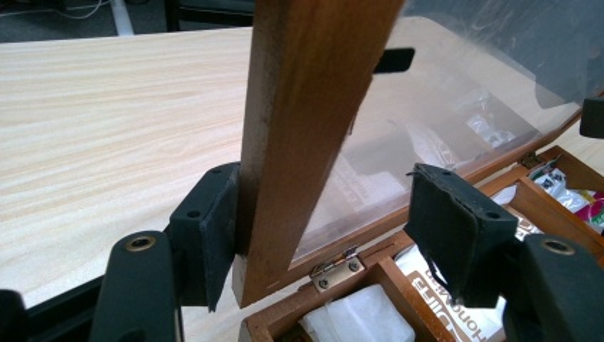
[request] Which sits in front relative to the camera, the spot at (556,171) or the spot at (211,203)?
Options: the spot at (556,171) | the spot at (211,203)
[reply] the spot at (211,203)
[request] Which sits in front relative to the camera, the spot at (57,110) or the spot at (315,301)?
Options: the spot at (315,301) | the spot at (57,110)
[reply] the spot at (315,301)
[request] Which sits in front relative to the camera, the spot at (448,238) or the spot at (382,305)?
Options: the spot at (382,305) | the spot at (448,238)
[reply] the spot at (448,238)
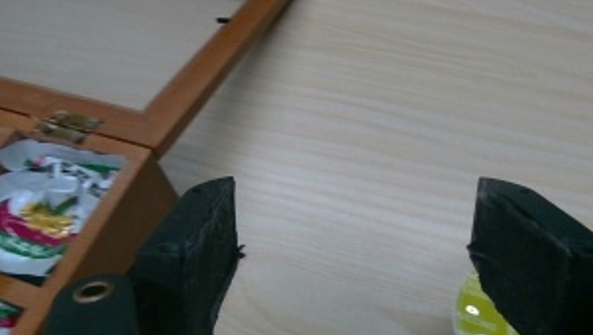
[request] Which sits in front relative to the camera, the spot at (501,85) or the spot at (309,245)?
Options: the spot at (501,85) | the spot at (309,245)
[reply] the spot at (309,245)
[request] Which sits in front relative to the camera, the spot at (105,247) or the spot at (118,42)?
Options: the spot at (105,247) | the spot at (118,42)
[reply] the spot at (105,247)
